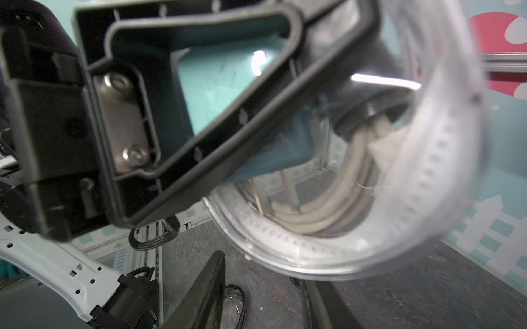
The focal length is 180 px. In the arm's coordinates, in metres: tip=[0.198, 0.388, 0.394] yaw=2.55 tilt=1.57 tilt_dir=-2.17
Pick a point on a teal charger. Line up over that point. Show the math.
Teal charger: at (216, 85)
Where the gripper would land: (260, 264)
Offset right in the image ≈ -0.007 m
Offset up in the image ≈ -0.004 m
Image right, in the arm's axes = (cos(yaw), sin(yaw)) = (cos(2.55), sin(2.55)) = (-0.830, 0.558)
Image up, in the arm's axes = (-sin(yaw), cos(yaw)) = (-0.558, -0.830)
Move = offset right × image right + offset up × image up = -0.007 × (-0.830, 0.558) + (-0.004) × (-0.558, -0.830) = (0.008, -0.001) m
New position = tip + move = (0.198, 0.388) + (0.008, -0.001) = (0.206, 0.387) m
Distance to move = √(0.008² + (-0.001)²) = 0.008 m
Lined up to begin with (within 0.02 m)? 0.008 < 0.02, so yes
